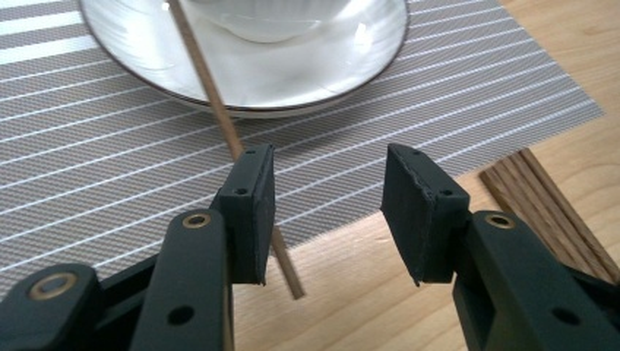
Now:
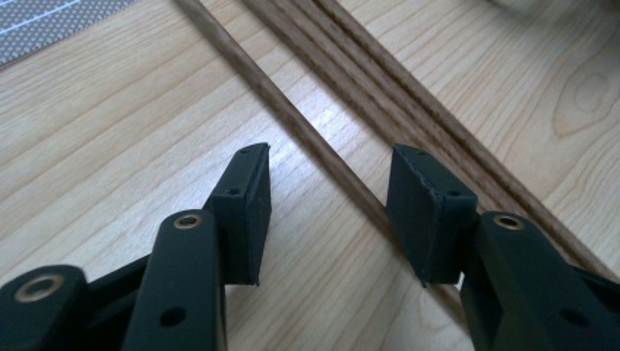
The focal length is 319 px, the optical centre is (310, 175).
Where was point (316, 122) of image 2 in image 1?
hidden
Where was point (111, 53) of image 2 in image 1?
hidden
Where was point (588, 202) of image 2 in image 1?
out of view
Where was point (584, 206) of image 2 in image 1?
out of view
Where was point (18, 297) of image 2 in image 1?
on the gripper
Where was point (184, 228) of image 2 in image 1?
on the gripper
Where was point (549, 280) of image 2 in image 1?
on the gripper
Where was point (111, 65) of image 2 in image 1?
hidden
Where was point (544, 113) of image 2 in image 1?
out of view
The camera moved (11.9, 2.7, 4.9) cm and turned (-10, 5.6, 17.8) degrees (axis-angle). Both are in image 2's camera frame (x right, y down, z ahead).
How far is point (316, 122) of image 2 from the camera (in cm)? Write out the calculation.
Match in image 1: hidden, so can't triangulate
Estimated depth: about 12.2 cm
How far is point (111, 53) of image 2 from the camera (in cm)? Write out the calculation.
Match in image 1: hidden, so can't triangulate
Estimated depth: about 12.1 cm
